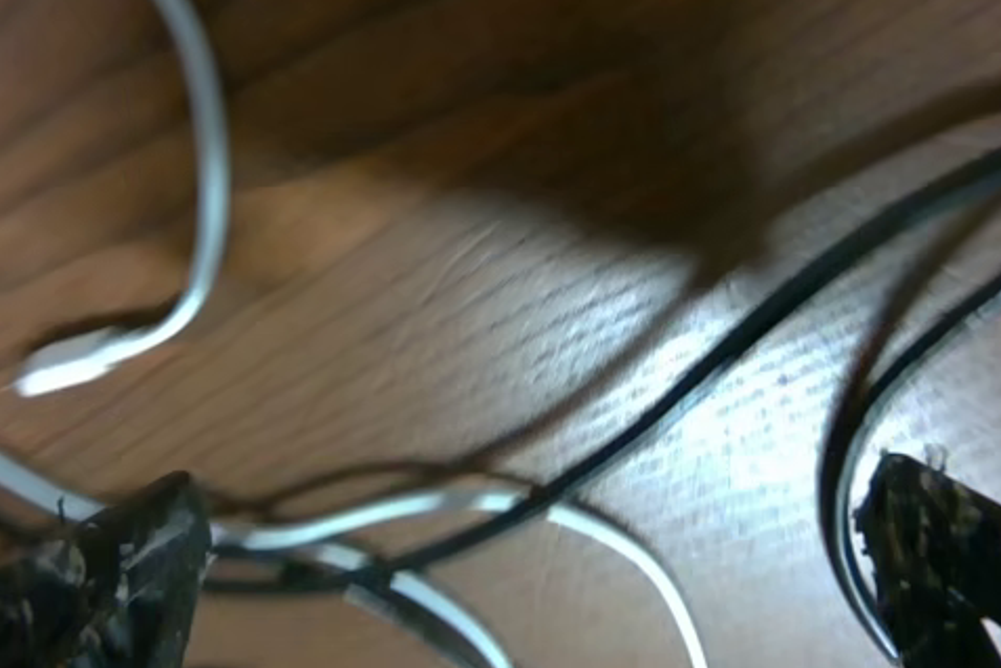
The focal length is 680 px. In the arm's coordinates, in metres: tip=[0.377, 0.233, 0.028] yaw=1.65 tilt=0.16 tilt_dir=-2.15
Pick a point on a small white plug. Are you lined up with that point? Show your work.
Small white plug: at (74, 360)
Spot straight below the gripper: (544, 410)
Error right in the image ≈ -0.096 m
Error up in the image ≈ 0.005 m
Image right, in the arm's axes = (cos(yaw), sin(yaw)) = (cos(1.65), sin(1.65)) = (-0.079, 0.997)
Image up, in the arm's axes = (-sin(yaw), cos(yaw)) = (-0.997, -0.079)
Move = error right × image right + error up × image up = -0.096 × (-0.079, 0.997) + 0.005 × (-0.997, -0.079) = (0.003, -0.096) m
Target = tip + move = (0.377, 0.233) + (0.003, -0.096) = (0.380, 0.137) m
Distance to move = √(0.003² + (-0.096)²) = 0.096 m
Lined up (within 0.02 m)? 0.096 ≥ 0.02, so no
